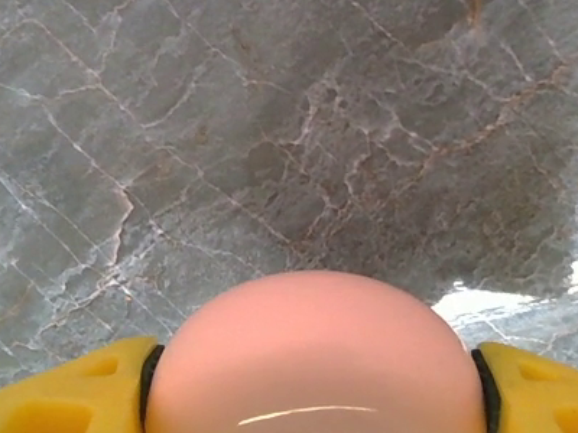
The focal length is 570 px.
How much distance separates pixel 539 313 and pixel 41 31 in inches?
4.31

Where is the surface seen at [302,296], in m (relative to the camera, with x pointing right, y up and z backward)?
(0.002, -0.011, -0.079)

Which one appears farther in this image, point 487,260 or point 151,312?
point 151,312

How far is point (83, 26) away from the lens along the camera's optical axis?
10.5cm

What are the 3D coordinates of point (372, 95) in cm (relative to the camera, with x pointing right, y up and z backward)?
(1.5, 2.1, -9.7)

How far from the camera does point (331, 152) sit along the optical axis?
4.06 inches

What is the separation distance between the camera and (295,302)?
0.08 meters

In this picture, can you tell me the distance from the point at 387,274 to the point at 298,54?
0.151ft

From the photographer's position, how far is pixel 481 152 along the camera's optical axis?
0.315 feet

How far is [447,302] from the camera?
11.1 cm

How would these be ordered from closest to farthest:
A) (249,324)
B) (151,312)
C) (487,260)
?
(249,324)
(487,260)
(151,312)

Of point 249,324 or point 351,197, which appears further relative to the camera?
point 351,197

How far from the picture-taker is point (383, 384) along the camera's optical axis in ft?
0.24

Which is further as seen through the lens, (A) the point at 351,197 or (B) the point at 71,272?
(B) the point at 71,272

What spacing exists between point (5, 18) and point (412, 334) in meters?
0.10

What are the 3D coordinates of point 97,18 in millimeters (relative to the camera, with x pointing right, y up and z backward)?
(-36, 37, -104)

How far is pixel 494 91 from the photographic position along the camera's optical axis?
9.1 centimetres

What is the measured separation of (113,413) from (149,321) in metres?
0.06

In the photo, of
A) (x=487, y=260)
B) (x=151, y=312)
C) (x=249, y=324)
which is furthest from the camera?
(x=151, y=312)

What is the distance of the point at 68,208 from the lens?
0.409 feet

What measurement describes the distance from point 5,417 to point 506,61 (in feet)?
0.28

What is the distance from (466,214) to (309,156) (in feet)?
0.10

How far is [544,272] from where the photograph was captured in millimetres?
102
